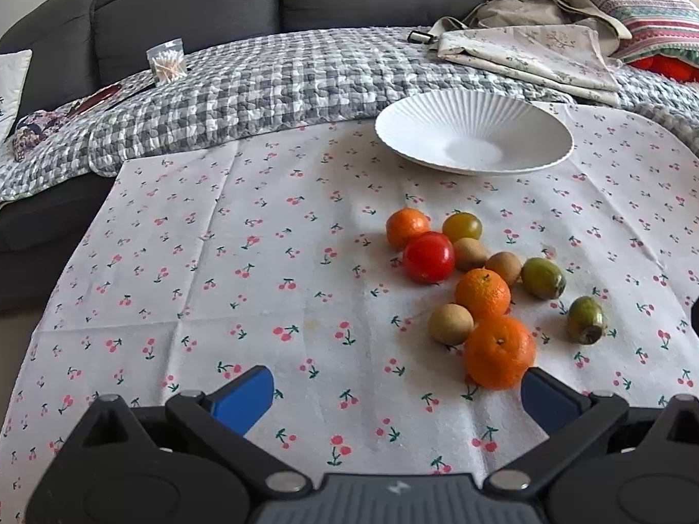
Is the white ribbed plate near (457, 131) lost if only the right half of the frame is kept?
no
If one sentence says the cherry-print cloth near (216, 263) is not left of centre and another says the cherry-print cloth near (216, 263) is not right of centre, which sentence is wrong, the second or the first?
the first
